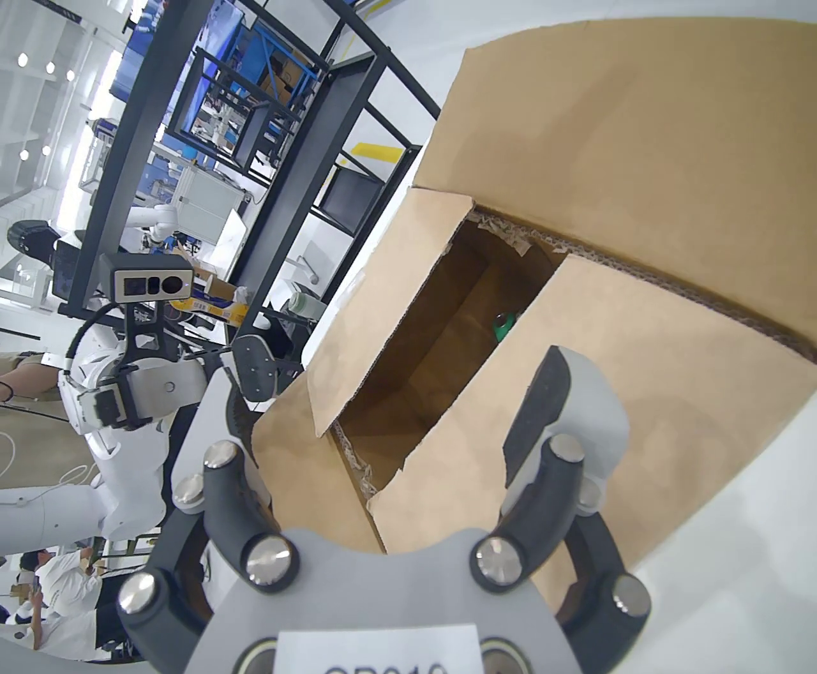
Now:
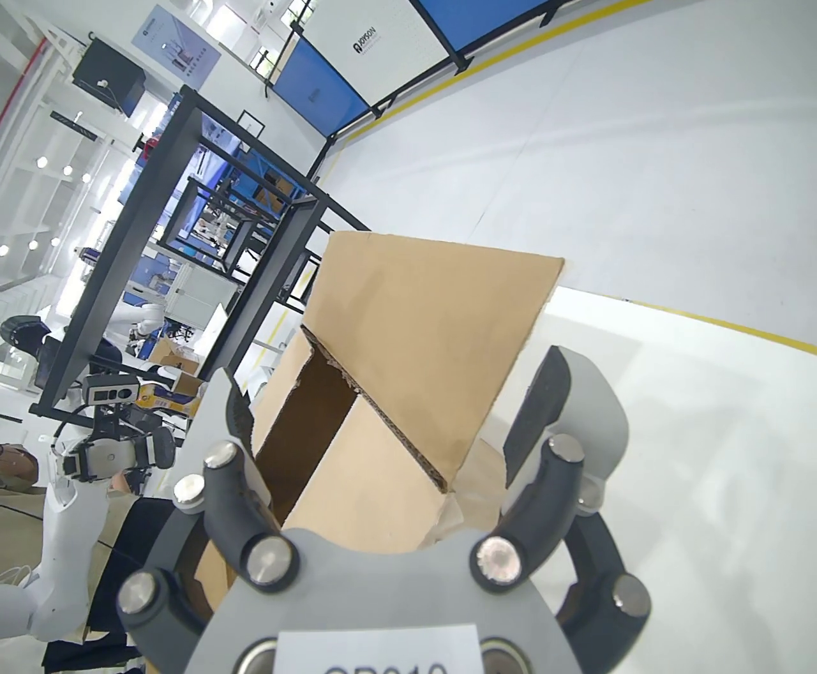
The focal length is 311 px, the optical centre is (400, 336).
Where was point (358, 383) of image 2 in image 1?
[573, 238]
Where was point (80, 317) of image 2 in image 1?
[102, 204]
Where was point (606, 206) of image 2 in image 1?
hidden
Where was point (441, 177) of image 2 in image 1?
hidden
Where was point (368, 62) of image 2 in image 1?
out of view
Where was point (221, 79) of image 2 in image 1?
out of view
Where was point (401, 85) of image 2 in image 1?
out of view
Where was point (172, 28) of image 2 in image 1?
out of view
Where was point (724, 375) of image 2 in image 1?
out of view
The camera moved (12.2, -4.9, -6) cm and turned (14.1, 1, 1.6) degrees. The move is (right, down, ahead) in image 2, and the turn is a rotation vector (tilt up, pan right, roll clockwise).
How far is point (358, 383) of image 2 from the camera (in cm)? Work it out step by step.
In image 1: (573, 238)
Lens distortion: small
Without the rotation = (573, 238) rotated by (-14.1, -1, -1.6) degrees = (557, 314)
Disparity in x = 557 - 358 = 199 px
Pixels from centre = 557 - 400 = 157 px
Depth = (focal length × move right - pixels from centre × move ahead) / disparity = (311 × 12.2 - 157 × (-6)) / 199 = (3794.2 - (-942)) / 199 = 4736.2 / 199 = 23.8 cm
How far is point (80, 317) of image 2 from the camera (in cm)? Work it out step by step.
In image 1: (102, 204)
Lens distortion: too large to triangulate
Depth by eye ≈ 61.9 cm
